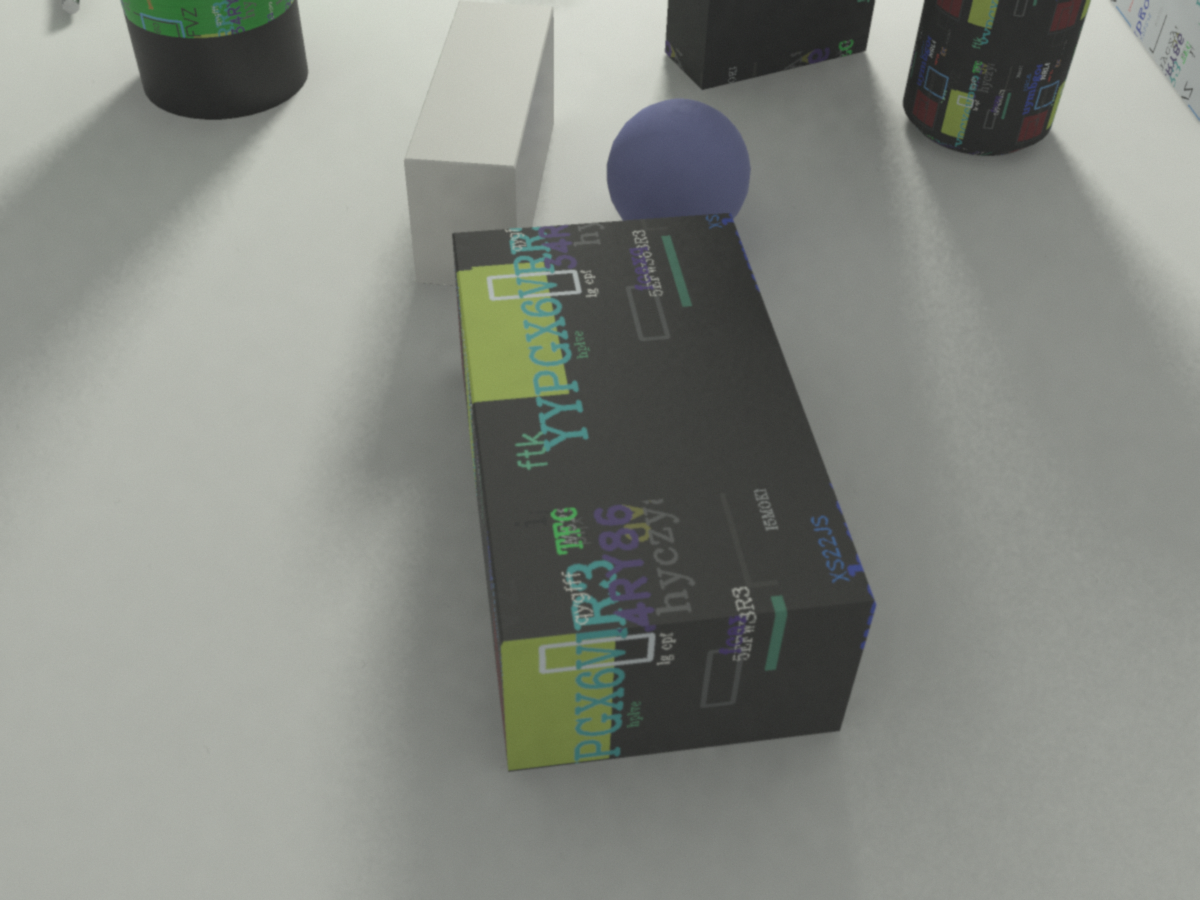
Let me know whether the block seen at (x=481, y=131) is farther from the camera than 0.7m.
no
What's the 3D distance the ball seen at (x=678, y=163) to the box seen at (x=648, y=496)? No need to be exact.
approximately 0.18m
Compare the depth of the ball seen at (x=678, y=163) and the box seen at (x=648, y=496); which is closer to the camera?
the box
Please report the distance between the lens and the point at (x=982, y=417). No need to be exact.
approximately 0.46m
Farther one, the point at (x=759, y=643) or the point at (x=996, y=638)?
the point at (x=996, y=638)
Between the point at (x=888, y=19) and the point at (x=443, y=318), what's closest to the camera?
the point at (x=443, y=318)
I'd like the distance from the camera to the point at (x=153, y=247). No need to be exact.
approximately 0.52m
